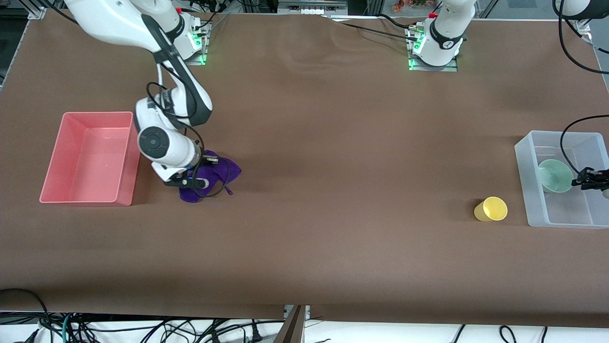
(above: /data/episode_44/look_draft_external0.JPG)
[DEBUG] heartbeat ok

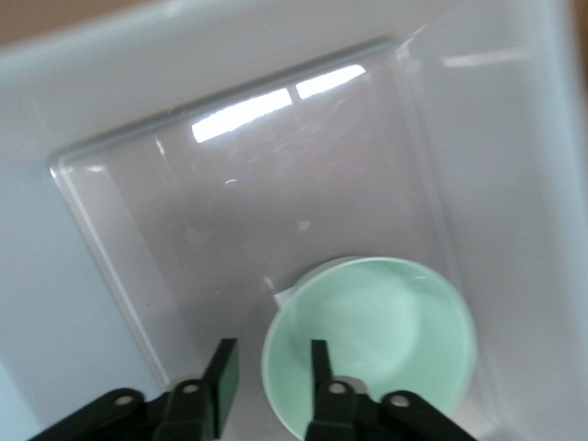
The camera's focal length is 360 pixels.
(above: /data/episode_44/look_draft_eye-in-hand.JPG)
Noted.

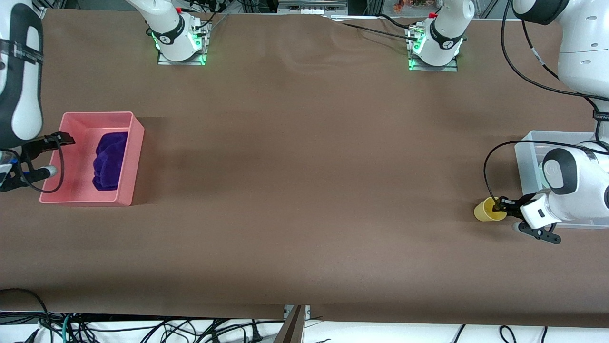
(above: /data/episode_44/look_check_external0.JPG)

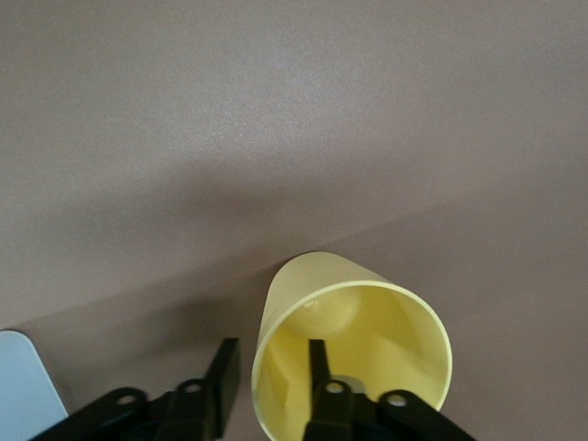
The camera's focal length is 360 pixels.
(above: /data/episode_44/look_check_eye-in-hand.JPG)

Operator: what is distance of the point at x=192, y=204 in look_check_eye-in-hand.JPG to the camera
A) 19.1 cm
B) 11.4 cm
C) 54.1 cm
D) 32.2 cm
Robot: A)
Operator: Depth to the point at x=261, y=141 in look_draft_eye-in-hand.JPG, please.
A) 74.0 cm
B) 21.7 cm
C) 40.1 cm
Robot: B)
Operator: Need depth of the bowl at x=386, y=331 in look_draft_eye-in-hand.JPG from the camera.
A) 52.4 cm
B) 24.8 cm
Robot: B)
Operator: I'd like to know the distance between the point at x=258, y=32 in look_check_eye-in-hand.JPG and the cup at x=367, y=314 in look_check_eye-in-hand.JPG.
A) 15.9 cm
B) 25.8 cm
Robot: A)
